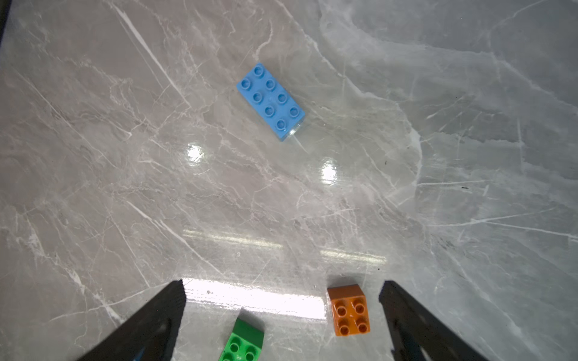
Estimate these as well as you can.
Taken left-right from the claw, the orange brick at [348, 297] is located 5.9 cm to the right.
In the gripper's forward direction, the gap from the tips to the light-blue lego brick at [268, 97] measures 13.8 cm.
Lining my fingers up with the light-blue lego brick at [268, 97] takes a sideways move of 1.6 cm to the left.
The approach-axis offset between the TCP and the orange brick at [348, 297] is 5.8 cm.
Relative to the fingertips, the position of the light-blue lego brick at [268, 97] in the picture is higher.
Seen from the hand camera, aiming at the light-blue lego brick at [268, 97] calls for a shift up.
